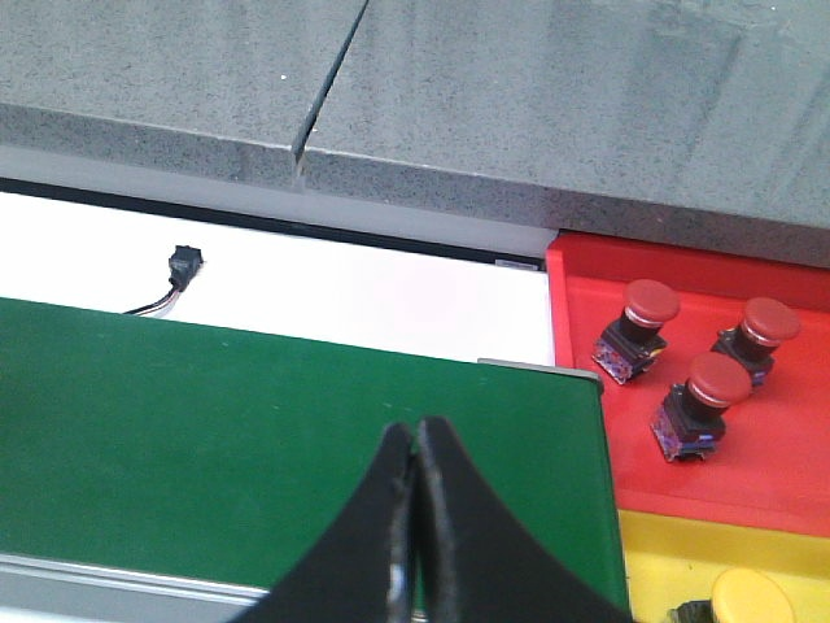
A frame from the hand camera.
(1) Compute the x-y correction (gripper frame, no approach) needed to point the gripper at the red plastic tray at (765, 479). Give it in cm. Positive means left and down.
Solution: (-23.2, 19.5)
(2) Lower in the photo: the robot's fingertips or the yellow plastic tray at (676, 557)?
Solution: The yellow plastic tray at (676, 557)
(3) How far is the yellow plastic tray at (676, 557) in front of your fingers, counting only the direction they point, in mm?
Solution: 210
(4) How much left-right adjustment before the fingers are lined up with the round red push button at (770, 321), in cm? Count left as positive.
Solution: -23.7
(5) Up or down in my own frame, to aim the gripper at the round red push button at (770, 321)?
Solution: down
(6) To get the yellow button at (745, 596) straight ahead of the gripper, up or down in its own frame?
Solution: down
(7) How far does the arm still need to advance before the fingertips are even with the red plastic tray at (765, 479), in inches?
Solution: 10.4
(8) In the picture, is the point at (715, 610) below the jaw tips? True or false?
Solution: True
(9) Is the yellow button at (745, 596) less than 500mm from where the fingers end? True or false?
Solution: True
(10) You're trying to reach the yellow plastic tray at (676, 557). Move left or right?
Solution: right
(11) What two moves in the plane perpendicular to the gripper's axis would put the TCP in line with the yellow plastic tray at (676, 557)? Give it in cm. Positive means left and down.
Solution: (-15.4, 21.1)
